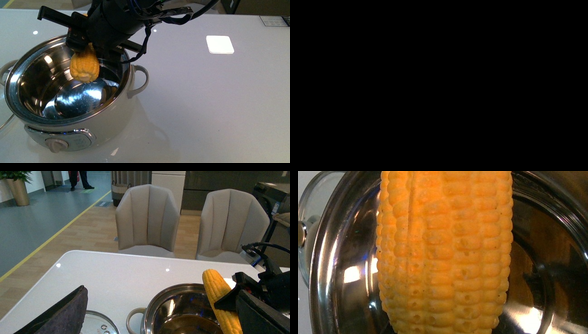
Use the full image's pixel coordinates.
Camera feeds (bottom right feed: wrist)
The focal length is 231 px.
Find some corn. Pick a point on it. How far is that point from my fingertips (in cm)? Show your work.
Where the fingertips would meet: at (435, 306), depth ≈ 10.0 cm
Corn: at (444, 229), depth ≈ 6.3 cm
Forward = object depth − fingertip depth = 6.3 − 10.0 = -3.7 cm
Right of the fingertips ≈ -0.1 cm
Down from the fingertips ≈ -2.9 cm
Straight-line distance = √(forward² + right² + down²) = √((-3.7)² + (-0.1)² + (-2.9)²) = 4.7 cm
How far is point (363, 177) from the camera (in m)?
0.175
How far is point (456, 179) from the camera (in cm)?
6.4
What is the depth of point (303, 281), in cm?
47.8
